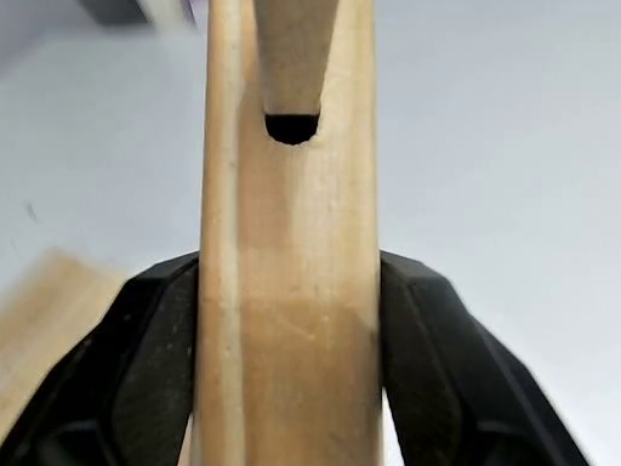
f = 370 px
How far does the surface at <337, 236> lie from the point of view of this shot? 8.3 centimeters.
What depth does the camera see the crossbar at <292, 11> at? 5.4 centimeters.
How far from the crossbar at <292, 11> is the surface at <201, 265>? 5.4 centimeters.
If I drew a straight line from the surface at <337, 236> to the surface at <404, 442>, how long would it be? 4.3 centimeters.
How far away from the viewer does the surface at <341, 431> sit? 7.8 centimeters.
